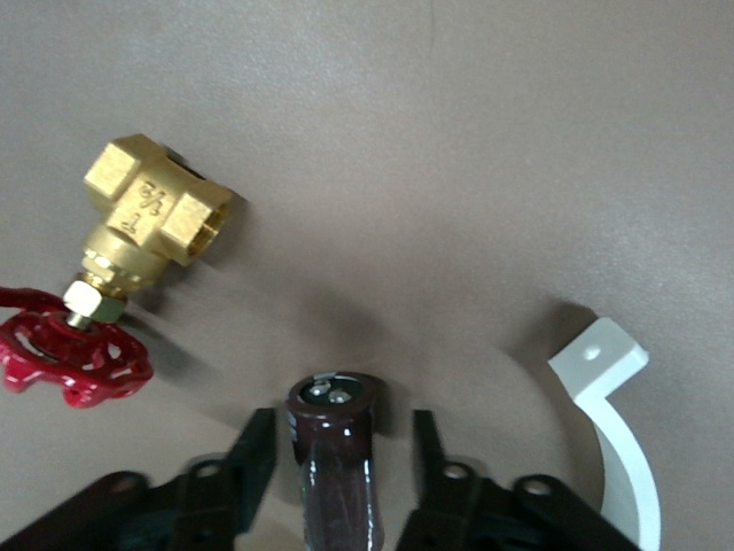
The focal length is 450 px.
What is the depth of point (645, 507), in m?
0.142
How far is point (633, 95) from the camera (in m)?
0.136
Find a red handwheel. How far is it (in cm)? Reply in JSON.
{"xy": [49, 336], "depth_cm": 12.7}
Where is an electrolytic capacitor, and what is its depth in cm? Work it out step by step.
Position in the image: (332, 452)
Edges: (297, 462), (373, 461)
Apparent span = sqrt((373 - 297)^2 + (462 - 461)^2) = 76 px
True span ≈ 2.5 cm
Distance = focal length * true span / apparent span = 450 * 2.5 / 76 = 14.8 cm
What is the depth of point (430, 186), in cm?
14.4
